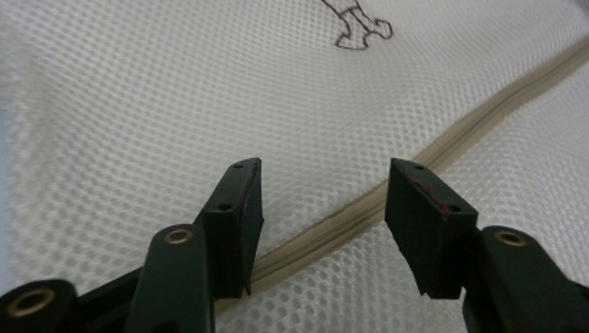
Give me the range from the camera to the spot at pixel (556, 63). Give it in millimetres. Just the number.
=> 205
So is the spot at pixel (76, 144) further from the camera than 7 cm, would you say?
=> yes
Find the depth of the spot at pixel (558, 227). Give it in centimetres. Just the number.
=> 14.0
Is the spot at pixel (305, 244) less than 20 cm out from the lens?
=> yes
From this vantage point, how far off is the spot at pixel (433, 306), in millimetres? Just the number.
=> 102
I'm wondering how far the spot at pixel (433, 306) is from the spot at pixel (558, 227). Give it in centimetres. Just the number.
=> 8.5
